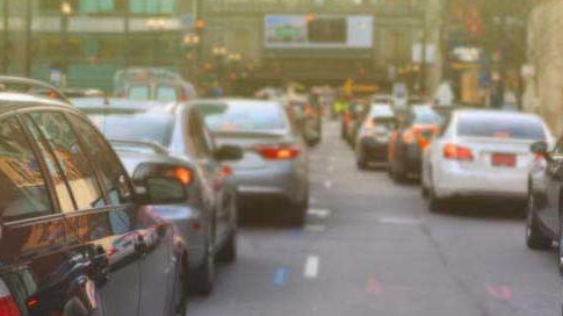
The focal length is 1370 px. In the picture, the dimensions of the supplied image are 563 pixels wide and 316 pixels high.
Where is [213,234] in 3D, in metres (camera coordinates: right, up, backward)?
(-0.59, -0.66, -11.88)

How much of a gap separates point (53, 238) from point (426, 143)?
2121 cm

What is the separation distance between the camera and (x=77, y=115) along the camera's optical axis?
6150mm

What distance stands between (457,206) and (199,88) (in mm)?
28135

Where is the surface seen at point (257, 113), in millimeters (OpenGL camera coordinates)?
(-327, 599, -18414)

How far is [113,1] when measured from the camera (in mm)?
70903

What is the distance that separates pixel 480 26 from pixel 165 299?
159ft

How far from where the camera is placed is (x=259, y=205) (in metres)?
17.8

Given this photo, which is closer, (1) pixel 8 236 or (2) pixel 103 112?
(1) pixel 8 236

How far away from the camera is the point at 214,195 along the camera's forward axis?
12.1 m

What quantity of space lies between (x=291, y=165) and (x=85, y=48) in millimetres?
45067

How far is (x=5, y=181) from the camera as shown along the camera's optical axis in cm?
461

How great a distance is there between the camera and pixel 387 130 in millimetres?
33112

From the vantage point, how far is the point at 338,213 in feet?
66.9

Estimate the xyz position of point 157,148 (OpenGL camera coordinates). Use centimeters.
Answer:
(-102, 8, -1122)

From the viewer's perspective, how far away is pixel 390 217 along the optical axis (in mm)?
19682

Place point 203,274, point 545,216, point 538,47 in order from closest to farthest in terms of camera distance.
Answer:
point 203,274, point 545,216, point 538,47

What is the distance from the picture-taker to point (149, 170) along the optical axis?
23.9 ft

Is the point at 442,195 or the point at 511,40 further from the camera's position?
the point at 511,40

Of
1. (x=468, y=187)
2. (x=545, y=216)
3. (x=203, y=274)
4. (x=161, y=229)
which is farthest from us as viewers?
(x=468, y=187)

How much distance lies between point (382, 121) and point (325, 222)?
14.7m

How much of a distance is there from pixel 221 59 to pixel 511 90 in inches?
945

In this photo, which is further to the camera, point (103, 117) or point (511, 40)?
point (511, 40)
